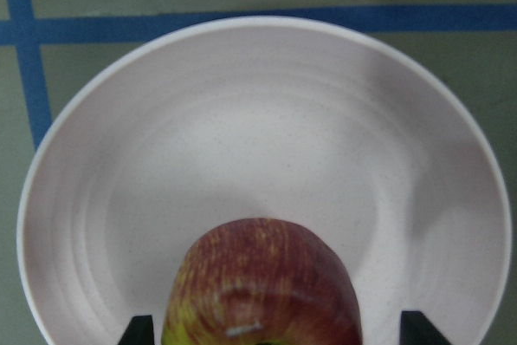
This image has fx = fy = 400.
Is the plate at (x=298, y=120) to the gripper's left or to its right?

right

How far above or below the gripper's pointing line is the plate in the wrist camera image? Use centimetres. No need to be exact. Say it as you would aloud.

eight centimetres up

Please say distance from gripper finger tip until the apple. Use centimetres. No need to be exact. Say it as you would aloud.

five centimetres

